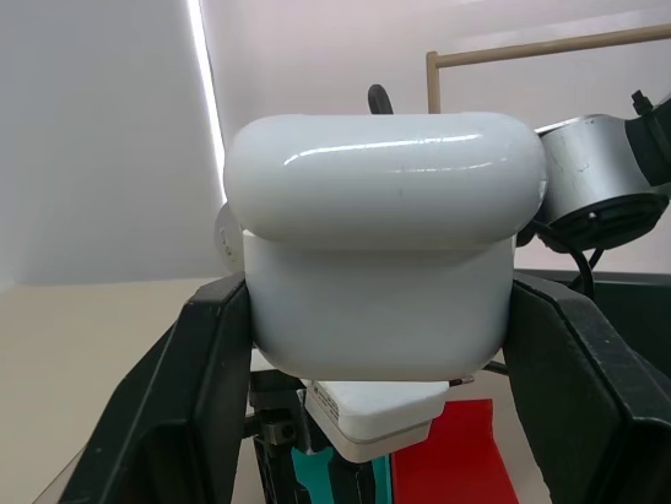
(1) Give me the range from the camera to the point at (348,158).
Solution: 7.5 cm
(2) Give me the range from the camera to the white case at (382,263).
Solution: 8.7 cm
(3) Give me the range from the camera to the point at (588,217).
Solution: 27.4 cm
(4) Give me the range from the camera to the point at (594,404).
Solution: 6.3 cm
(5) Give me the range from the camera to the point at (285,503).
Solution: 22.3 cm
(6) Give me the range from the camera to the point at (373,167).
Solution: 7.4 cm
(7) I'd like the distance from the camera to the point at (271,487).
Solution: 22.2 cm
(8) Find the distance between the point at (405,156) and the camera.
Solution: 7.5 cm
